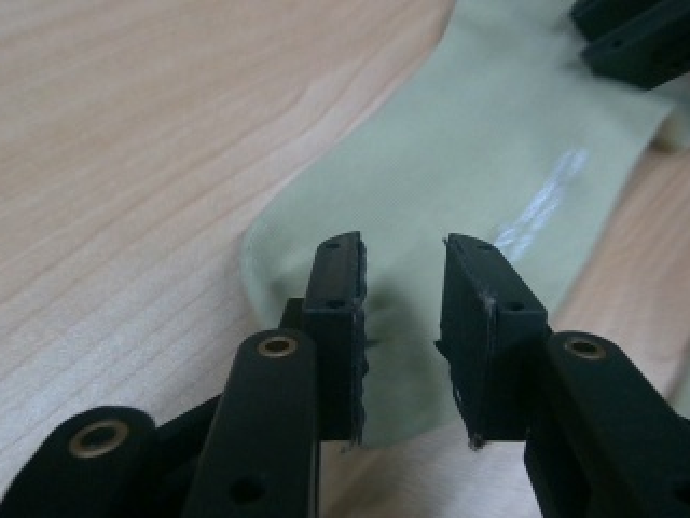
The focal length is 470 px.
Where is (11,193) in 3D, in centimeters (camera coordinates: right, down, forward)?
(-9.0, -1.8, 12.9)

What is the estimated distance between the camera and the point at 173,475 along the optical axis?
0.212 ft

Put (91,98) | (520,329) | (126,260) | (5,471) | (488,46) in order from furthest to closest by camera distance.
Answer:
(488,46), (91,98), (126,260), (5,471), (520,329)

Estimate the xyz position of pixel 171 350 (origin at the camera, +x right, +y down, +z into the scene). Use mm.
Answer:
(-42, 22, 114)

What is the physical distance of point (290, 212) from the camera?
0.389ft

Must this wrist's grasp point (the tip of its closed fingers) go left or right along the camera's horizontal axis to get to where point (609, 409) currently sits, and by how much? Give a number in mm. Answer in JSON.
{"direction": "right", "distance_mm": 20}

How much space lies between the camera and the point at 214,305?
12.0cm

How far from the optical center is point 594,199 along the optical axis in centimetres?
13.4

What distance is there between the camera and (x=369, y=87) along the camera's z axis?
15.7cm

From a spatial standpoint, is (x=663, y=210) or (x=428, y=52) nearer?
(x=663, y=210)

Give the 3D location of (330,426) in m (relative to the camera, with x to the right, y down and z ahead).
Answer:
(-0.002, 0.028, 0.078)

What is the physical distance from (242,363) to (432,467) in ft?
0.205

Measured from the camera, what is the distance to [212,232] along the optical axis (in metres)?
0.129

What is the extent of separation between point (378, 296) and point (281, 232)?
28 mm

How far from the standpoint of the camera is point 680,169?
0.154m

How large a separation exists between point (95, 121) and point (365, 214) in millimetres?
87

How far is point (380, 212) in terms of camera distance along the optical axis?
123 millimetres

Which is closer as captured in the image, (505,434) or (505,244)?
(505,434)

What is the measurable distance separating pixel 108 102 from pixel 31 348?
76mm

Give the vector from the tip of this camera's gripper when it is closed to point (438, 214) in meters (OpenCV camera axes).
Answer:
(0.012, -0.019, 0.012)

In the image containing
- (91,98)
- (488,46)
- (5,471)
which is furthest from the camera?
(488,46)

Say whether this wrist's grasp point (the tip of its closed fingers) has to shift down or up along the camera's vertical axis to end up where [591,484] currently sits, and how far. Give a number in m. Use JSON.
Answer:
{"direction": "down", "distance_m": 0.019}

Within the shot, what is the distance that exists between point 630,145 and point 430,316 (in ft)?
0.308

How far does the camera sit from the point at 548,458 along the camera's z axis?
0.222 ft

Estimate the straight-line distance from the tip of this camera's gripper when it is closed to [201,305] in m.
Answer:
0.050

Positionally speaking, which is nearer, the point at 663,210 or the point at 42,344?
the point at 42,344
